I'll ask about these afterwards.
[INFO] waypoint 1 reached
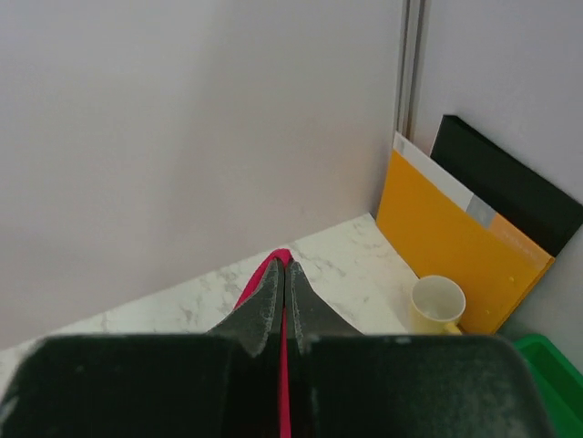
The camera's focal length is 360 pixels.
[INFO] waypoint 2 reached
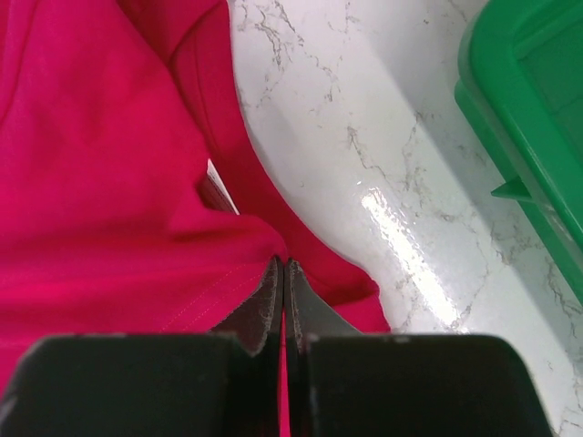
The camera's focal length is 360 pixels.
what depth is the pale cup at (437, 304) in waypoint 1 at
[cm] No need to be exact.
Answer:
59cm
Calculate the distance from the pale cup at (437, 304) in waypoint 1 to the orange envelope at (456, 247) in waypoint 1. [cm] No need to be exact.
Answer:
10cm
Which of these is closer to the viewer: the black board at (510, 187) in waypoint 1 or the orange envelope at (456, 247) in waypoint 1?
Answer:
the black board
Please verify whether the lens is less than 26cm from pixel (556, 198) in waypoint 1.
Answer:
no
